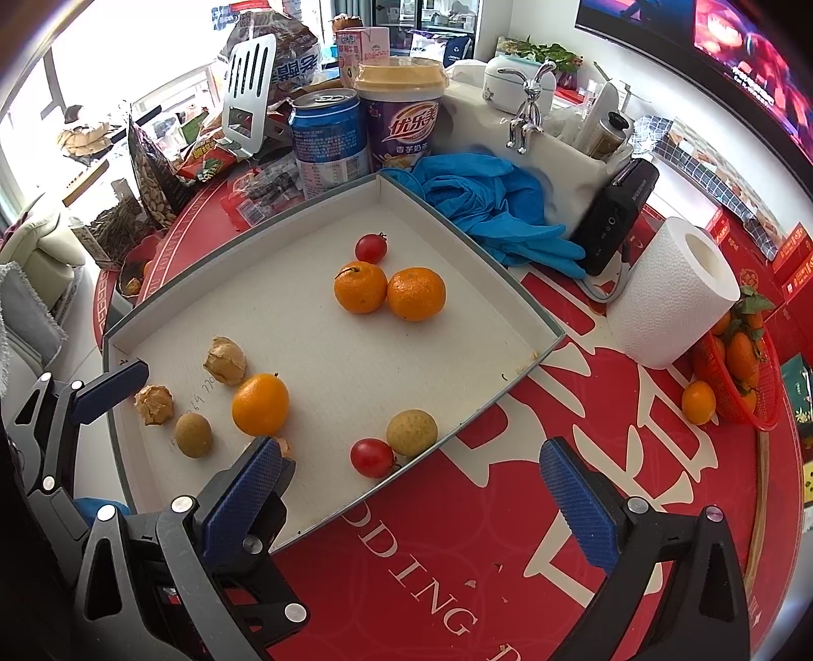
Q1. 1 cm of clearance, enough for the cherry tomato located at (372, 458)? (Y/N)
A1. N

